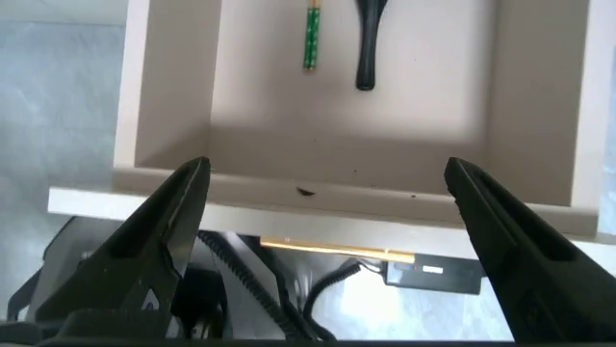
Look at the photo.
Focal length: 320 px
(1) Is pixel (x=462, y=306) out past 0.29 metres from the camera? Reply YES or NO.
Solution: YES
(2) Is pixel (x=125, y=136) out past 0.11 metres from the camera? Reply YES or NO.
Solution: YES
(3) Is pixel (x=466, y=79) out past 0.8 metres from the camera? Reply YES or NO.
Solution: NO
